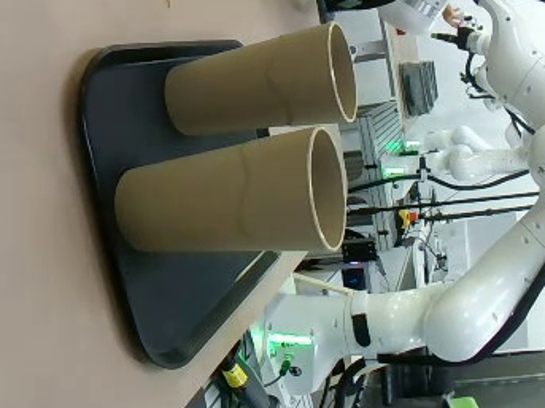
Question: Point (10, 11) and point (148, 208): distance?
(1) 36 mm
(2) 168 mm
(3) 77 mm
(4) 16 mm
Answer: 2

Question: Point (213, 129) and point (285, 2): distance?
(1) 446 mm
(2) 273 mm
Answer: 1

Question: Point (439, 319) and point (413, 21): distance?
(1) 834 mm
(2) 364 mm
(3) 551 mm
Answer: 3

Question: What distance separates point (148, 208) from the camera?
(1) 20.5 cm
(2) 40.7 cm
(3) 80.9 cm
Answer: 2

